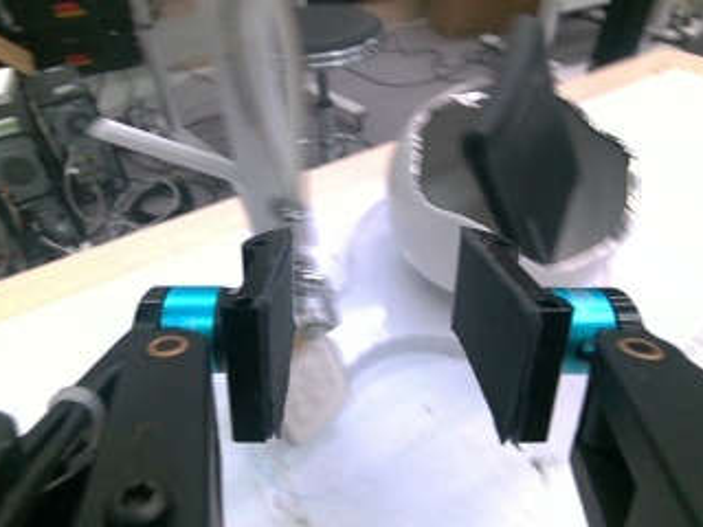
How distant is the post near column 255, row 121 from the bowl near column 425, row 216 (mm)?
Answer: 107 mm
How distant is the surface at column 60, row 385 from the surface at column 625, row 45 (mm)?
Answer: 1421 mm
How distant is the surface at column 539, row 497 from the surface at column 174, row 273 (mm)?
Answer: 265 mm
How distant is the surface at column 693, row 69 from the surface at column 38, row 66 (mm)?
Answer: 2520 mm
